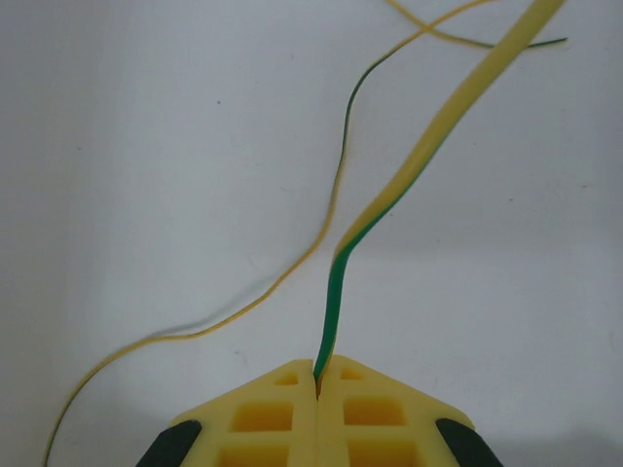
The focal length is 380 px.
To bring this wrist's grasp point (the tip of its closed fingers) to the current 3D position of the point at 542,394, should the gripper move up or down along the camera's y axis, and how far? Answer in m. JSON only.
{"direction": "down", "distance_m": 0.032}

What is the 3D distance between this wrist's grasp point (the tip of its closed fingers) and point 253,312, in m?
0.077

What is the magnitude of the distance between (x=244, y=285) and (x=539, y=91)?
162 millimetres

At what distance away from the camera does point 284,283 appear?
0.167 m

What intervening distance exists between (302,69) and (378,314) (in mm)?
118

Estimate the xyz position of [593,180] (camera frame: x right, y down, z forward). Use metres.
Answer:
(0.126, -0.024, 0.168)

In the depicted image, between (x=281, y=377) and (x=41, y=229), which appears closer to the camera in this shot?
(x=281, y=377)

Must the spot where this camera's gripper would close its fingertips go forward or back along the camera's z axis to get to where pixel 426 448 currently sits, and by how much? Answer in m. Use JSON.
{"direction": "back", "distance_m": 0.038}

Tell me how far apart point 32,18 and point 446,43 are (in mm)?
199

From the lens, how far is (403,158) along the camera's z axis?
17.2 centimetres

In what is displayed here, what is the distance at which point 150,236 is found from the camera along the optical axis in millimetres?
170

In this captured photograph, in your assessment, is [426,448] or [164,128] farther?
[164,128]

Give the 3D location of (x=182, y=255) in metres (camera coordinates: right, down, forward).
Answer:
(-0.058, 0.010, 0.169)

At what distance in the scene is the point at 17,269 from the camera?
0.168 m

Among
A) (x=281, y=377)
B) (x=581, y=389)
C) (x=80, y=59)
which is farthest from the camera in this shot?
(x=80, y=59)

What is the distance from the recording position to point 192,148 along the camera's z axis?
0.175 m

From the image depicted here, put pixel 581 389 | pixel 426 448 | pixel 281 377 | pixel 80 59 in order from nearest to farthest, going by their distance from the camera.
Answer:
1. pixel 426 448
2. pixel 281 377
3. pixel 581 389
4. pixel 80 59

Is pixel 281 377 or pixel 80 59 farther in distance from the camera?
pixel 80 59

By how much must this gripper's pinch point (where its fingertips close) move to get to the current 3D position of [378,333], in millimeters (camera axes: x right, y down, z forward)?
(27, 7, 70)

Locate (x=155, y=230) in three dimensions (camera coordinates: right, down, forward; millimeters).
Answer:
(-71, -2, 170)

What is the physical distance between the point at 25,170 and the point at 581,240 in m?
0.253

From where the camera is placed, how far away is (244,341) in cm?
16.4

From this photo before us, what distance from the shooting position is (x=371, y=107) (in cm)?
17.6

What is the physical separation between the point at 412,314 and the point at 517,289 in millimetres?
47

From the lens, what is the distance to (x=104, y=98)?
17.6 cm

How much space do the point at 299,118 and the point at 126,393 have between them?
0.143 m

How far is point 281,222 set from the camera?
0.170 metres
